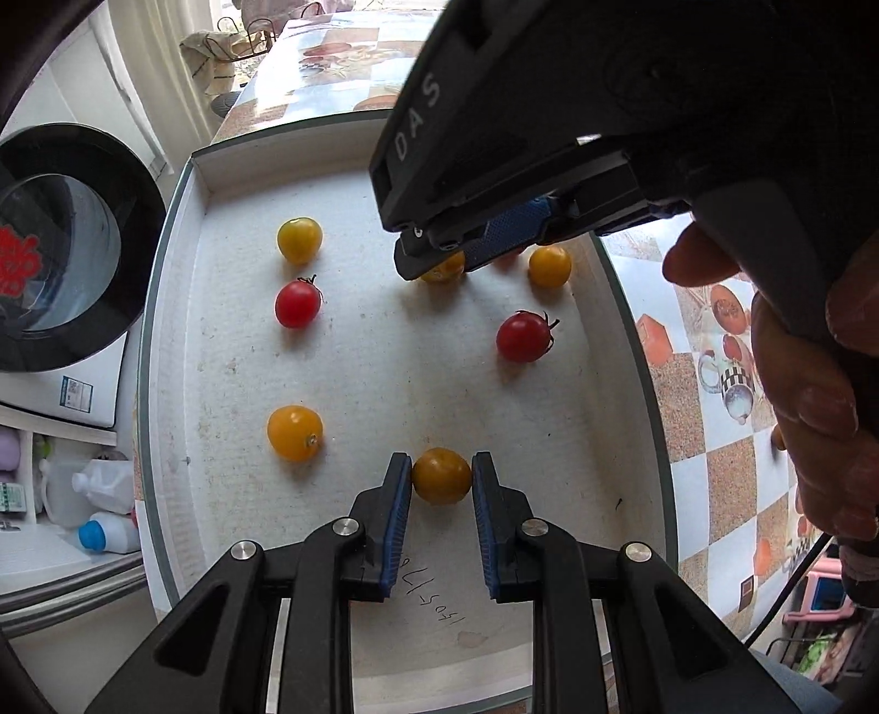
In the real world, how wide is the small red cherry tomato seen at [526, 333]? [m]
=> Around 0.024 metres, I'd say.
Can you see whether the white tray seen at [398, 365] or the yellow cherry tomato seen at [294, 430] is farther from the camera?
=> The white tray is deeper.
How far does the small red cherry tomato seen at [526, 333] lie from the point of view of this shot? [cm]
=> It's about 13.4 centimetres away.
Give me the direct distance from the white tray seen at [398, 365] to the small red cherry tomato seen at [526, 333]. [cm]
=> Around 5.5 centimetres, point to point.
